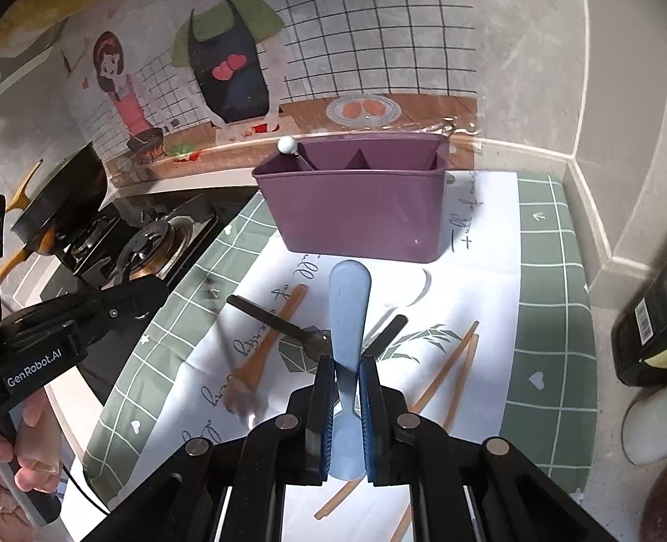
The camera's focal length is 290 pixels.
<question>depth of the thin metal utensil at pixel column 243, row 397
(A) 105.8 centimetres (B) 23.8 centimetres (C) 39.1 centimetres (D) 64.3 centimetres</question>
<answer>B</answer>
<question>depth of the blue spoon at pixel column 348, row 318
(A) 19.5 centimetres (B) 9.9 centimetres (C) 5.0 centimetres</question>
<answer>B</answer>
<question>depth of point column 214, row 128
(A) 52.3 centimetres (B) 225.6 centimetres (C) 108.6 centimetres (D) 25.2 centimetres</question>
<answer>A</answer>
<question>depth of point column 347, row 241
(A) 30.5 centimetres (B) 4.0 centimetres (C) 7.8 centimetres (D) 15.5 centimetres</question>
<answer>A</answer>
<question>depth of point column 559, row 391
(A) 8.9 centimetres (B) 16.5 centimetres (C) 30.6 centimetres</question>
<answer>B</answer>
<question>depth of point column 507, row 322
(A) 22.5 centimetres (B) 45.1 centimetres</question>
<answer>A</answer>
